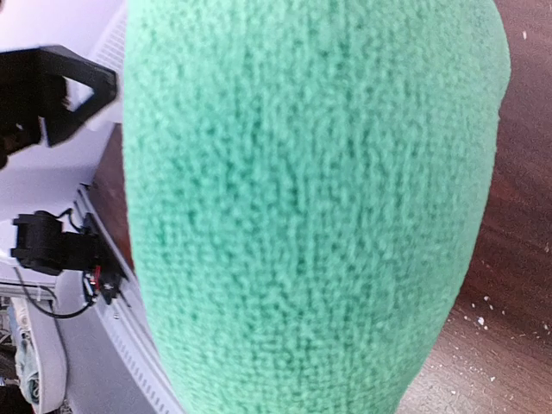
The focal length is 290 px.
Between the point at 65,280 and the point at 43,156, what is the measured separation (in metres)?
0.28

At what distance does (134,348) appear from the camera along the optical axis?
13.20 inches

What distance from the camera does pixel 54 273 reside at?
345 millimetres

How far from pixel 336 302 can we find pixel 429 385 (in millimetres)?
177

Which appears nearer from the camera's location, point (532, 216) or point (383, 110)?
point (383, 110)

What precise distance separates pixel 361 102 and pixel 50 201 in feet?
2.34

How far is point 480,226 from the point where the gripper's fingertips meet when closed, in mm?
153

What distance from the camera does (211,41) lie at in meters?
0.04

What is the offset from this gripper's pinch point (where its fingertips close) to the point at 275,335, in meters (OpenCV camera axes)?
(-0.003, -0.031, -0.041)

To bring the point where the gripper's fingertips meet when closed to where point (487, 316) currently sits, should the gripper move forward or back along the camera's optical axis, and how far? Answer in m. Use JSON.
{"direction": "forward", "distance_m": 0.056}

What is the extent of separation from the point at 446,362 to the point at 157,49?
0.719 feet

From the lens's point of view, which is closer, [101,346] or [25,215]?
[25,215]

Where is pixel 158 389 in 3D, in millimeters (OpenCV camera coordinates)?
(-155, 234, 299)

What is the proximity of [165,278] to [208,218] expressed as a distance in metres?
0.02

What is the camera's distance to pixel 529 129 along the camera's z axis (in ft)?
0.49

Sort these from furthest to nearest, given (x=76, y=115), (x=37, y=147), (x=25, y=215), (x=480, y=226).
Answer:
(x=37, y=147) > (x=25, y=215) > (x=480, y=226) > (x=76, y=115)

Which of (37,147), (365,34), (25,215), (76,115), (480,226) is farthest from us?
(37,147)

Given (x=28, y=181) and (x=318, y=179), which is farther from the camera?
(x=28, y=181)

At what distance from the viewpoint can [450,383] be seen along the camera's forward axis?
0.492 feet

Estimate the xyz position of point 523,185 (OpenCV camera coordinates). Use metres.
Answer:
(0.162, -0.014, 0.148)

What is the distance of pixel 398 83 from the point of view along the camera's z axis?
0.143 feet

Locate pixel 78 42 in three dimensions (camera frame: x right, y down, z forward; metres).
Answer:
(-0.398, -0.320, 0.417)

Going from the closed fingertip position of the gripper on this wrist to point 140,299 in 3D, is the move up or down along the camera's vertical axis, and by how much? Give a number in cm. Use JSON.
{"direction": "down", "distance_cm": 6.9}

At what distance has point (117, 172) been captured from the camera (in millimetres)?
438

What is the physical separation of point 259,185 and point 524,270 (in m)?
0.19

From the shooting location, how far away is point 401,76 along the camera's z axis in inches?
1.71

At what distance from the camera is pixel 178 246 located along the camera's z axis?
0.163 feet
